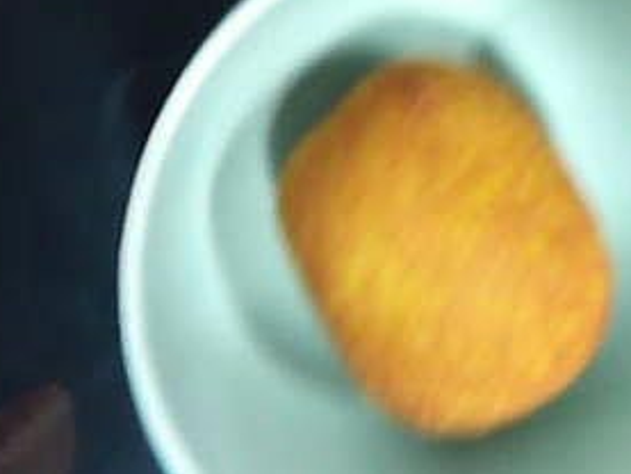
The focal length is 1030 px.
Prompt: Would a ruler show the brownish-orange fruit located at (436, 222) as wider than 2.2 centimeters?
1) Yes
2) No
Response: 1

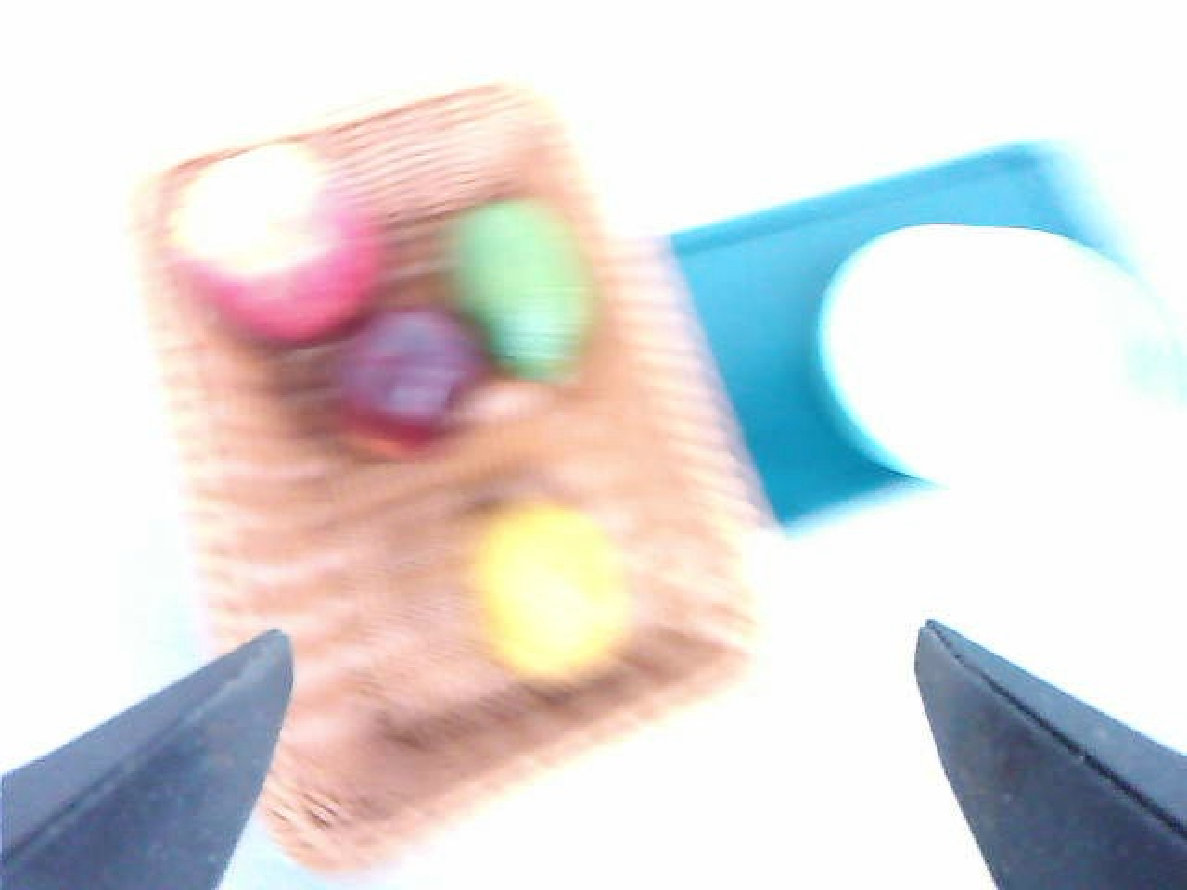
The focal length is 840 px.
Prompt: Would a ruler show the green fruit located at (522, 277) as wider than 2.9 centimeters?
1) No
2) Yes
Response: 2

